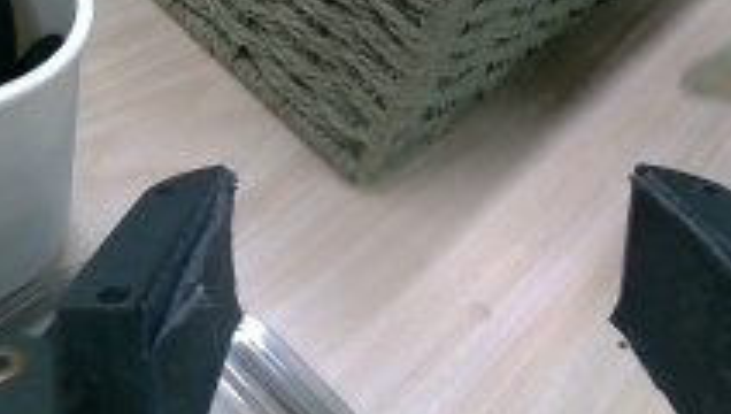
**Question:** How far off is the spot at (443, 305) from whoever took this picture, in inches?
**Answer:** 8.3 in

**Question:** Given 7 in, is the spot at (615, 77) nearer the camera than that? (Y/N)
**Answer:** N

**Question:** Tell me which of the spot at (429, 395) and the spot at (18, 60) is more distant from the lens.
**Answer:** the spot at (429, 395)

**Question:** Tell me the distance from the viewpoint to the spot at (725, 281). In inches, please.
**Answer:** 3.1 in

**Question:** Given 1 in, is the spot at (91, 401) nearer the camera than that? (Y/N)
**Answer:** N

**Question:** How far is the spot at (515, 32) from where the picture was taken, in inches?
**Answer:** 9.1 in

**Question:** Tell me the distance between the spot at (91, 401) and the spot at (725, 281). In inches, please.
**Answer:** 2.6 in

